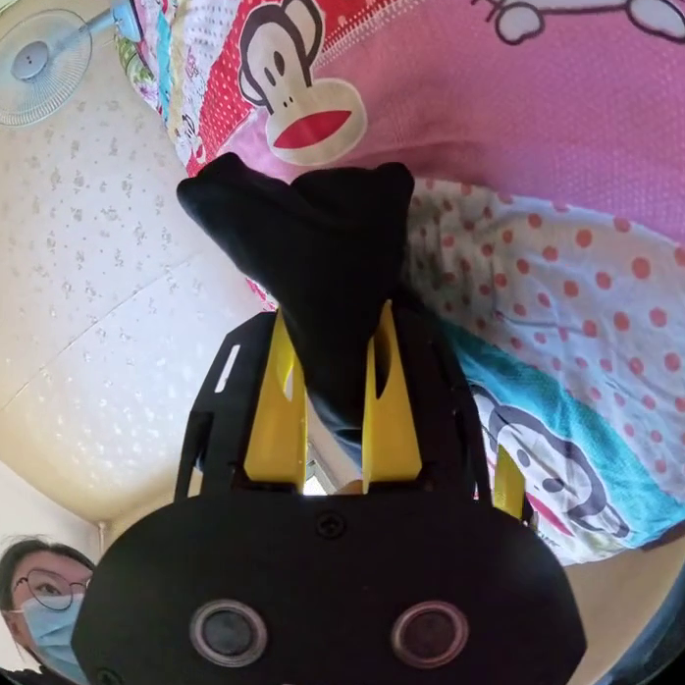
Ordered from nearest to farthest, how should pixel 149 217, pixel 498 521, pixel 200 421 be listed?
pixel 498 521, pixel 200 421, pixel 149 217

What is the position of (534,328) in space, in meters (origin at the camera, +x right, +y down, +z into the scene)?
(0.106, -0.005, 0.132)

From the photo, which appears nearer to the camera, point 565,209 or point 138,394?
point 565,209

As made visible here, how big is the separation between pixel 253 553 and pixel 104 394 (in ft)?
5.613

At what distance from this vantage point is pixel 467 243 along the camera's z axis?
0.473 feet

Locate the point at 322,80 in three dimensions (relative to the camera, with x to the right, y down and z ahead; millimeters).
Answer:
(-12, -175, 132)

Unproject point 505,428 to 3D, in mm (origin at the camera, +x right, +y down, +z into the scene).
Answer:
(134, 73, 201)

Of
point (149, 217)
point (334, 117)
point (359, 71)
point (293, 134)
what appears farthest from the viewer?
point (149, 217)

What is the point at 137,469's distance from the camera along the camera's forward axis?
4.761 feet

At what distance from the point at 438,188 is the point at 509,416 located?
173 mm

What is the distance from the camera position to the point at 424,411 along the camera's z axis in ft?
0.251

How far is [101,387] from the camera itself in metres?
1.129

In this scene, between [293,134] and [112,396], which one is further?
[112,396]

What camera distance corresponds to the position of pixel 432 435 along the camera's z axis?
7.1 centimetres

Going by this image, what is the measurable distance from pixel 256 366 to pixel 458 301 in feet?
0.469

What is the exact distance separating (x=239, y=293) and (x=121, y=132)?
0.972m

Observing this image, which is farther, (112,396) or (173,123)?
(112,396)

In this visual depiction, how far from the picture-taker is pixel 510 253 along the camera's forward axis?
0.122m

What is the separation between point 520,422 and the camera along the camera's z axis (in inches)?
7.12

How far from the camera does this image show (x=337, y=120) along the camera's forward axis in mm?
154

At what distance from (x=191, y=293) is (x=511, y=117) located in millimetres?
1395

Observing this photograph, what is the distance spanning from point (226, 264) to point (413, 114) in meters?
1.299

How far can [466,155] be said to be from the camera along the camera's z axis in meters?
0.107
